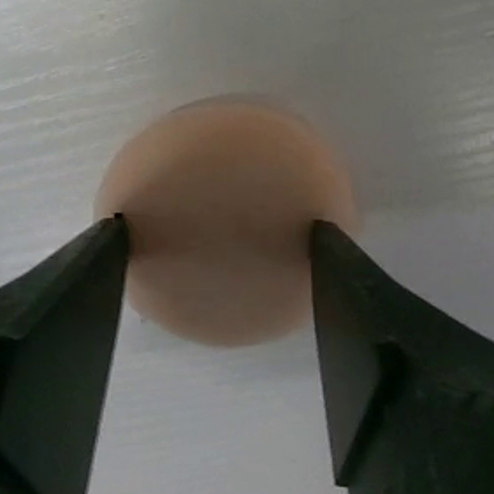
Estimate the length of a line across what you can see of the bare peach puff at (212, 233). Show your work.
True span ≈ 5.9 cm
Opposite edges: (164, 327), (279, 105)
Span in pixels = √((279 − 164)² + (327 − 105)²) = 250 px
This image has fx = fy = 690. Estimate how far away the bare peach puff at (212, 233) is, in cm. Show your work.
Distance from the camera = focal length × true span / span in pixels = 690 × 5.9 / 250 = 16.3 cm
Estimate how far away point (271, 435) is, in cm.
18.6
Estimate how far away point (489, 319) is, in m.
0.170
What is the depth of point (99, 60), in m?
0.150
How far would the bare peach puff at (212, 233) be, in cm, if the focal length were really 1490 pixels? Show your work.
Distance from the camera = focal length × true span / span in pixels = 1490 × 5.9 / 250 = 35.2 cm
